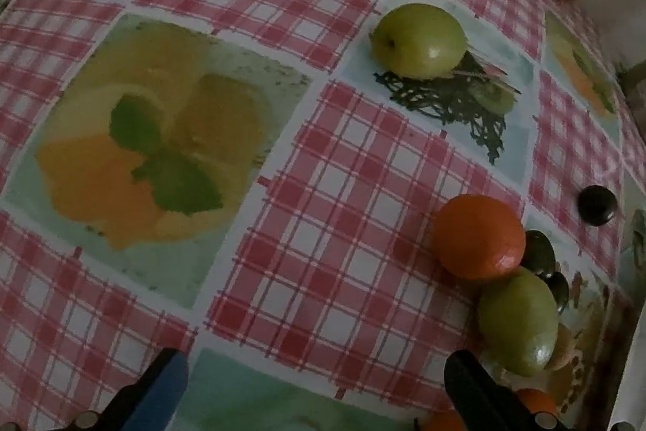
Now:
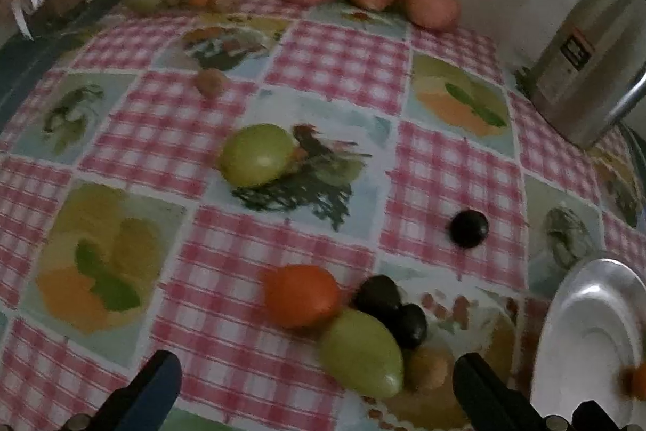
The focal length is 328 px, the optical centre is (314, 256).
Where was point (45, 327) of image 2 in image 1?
[43, 229]
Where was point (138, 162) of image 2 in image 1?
[234, 5]
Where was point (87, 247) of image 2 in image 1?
[135, 106]
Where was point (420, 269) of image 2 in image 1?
[556, 233]
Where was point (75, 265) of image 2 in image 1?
[110, 133]
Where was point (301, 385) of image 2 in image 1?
[440, 351]
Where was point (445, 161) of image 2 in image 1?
[575, 127]
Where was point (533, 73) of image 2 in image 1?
[633, 74]
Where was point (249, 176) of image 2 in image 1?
[420, 59]
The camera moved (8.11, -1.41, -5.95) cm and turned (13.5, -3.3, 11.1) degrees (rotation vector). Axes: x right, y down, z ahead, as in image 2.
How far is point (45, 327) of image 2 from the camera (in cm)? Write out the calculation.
Match in image 1: (43, 229)
Lens distortion: too large to triangulate
Depth by eye ≈ 16.9 cm
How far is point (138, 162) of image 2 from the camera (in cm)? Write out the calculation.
Match in image 1: (234, 5)
Lens distortion: too large to triangulate
Depth by eye ≈ 21.9 cm
